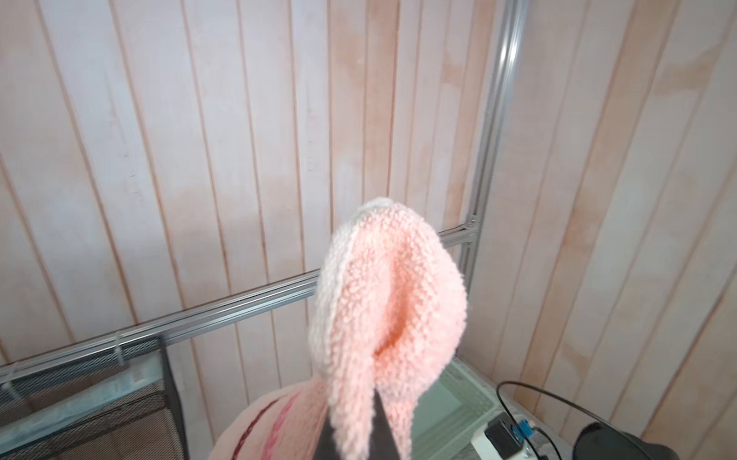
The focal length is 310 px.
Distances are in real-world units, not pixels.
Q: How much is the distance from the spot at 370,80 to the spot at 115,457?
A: Roughly 29.6 inches.
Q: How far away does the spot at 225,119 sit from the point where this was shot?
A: Depth: 17.4 inches.
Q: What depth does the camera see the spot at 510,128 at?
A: It's about 29.0 inches away.
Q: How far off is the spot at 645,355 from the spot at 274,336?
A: I'd say 29.0 inches.
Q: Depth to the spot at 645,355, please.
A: Roughly 24.5 inches.
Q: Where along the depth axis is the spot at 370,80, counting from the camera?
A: About 22.1 inches from the camera.
